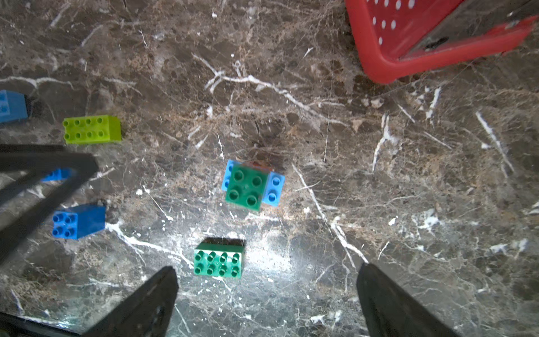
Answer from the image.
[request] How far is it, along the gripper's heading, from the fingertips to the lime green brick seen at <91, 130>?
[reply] 182 mm
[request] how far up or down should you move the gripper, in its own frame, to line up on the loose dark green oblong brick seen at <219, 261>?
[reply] down by 123 mm
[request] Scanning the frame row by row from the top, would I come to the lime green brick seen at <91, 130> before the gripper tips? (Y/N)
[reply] Y
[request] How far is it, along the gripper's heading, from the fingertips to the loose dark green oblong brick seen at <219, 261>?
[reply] 105 mm
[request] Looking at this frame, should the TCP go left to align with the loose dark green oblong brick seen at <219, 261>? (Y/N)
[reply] Y
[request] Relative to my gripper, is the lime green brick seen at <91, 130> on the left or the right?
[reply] left
